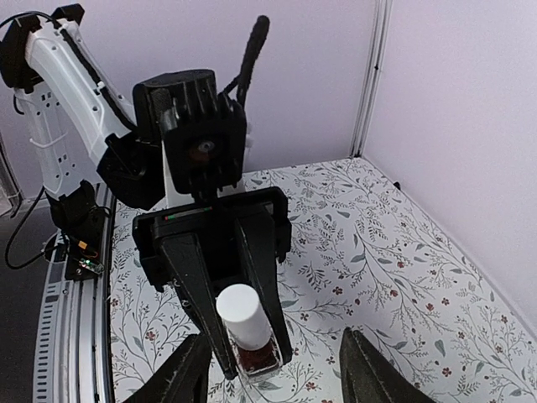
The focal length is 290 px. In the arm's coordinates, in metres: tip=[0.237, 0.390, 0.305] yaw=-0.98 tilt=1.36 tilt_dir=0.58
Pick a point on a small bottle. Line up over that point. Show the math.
Small bottle: at (239, 308)
Spot straight below the gripper: (270, 367)
Error right in the image ≈ -0.012 m
Error up in the image ≈ 0.008 m
Image right, in the arm's axes = (cos(yaw), sin(yaw)) = (cos(-0.98), sin(-0.98)) = (0.557, -0.830)
Image up, in the arm's axes = (-sin(yaw), cos(yaw)) = (0.830, 0.557)
Move = error right · image right + error up · image up = -0.012 · (0.557, -0.830) + 0.008 · (0.830, 0.557) = (0.000, 0.014) m
New position = tip + move = (0.237, 0.390) + (0.000, 0.014) = (0.237, 0.404) m
Length of the move = √(0.000² + 0.014²) = 0.014 m
Lined up before moving (within 0.02 m)? 0.014 < 0.02, so yes
